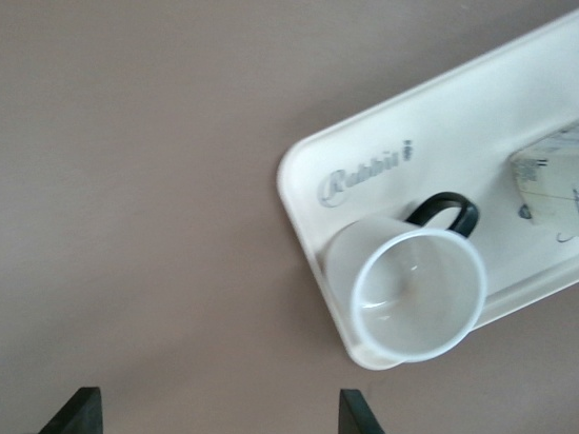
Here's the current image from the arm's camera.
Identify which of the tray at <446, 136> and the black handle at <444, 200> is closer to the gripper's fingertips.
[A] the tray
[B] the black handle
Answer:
B
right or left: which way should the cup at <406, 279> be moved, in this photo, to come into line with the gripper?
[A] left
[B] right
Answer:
A
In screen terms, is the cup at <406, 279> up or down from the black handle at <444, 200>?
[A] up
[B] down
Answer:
B
